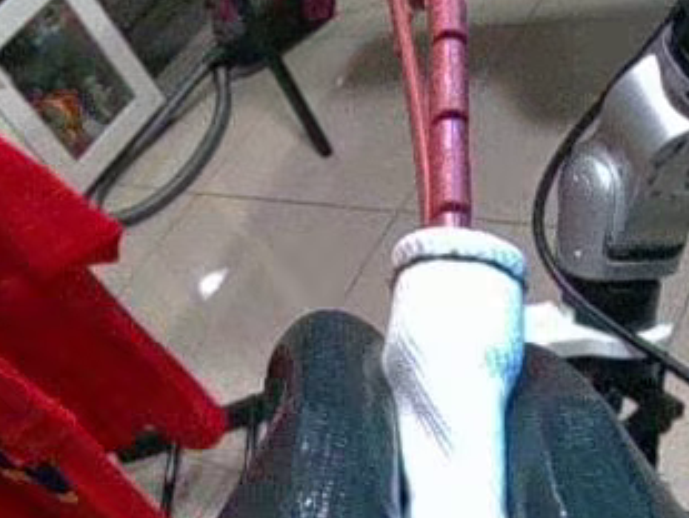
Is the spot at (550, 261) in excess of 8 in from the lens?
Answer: yes
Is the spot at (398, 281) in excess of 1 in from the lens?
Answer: yes
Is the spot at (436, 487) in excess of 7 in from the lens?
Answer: no
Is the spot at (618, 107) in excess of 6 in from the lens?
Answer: yes
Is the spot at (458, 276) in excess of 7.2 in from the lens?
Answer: no
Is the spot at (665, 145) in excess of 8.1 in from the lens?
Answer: yes
